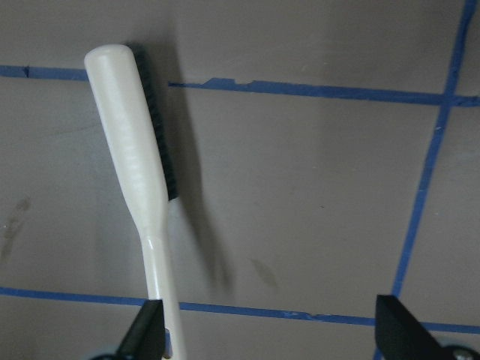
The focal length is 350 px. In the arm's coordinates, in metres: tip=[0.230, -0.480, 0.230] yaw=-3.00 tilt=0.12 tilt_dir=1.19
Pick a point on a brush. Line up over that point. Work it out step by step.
Brush: at (110, 65)
Where the gripper would land: (264, 188)
Gap right in the image ≈ -0.132 m
Gap up in the image ≈ 0.127 m
Image right, in the arm's axes = (cos(yaw), sin(yaw)) = (cos(-3.00), sin(-3.00)) = (-0.990, -0.141)
Image up, in the arm's axes = (-sin(yaw), cos(yaw)) = (0.141, -0.990)
Move = gap right · image right + gap up · image up = -0.132 · (-0.990, -0.141) + 0.127 · (0.141, -0.990) = (0.149, -0.107) m
Target = tip + move = (0.230, -0.480) + (0.149, -0.107) = (0.379, -0.587) m
Length of the move = √(0.149² + (-0.107)²) = 0.183 m
Lined up to begin with (within 0.02 m)? 0.183 ≥ 0.02, so no
